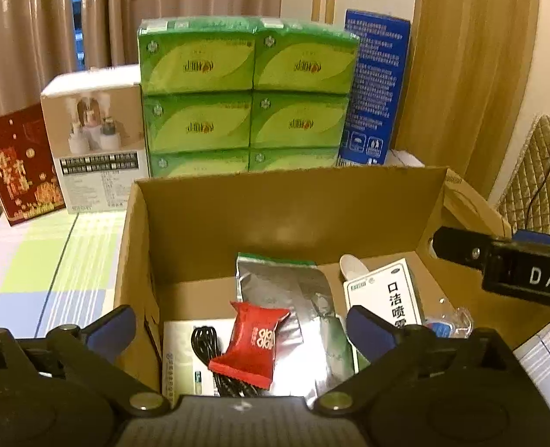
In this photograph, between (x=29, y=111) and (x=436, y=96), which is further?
(x=436, y=96)

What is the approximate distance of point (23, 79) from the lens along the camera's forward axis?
93.2 centimetres

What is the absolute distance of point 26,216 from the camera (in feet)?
1.216

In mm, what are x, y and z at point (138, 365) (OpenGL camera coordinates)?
(-78, -83, -165)

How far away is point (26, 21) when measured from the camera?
79.4 centimetres

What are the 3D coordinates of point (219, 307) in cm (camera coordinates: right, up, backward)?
(-5.4, -8.4, -31.5)

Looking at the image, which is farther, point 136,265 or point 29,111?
point 29,111

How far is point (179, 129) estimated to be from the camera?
0.379 metres

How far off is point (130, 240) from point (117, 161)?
0.227 meters

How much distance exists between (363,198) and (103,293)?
294 mm

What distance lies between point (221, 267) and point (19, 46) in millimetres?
1303

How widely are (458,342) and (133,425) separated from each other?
0.089 metres

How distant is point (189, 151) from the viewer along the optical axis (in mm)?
402

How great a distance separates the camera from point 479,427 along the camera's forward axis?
4.5 cm

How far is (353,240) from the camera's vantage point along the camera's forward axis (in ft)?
1.186

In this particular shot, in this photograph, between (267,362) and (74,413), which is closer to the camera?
(74,413)

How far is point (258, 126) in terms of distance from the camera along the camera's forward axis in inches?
15.97
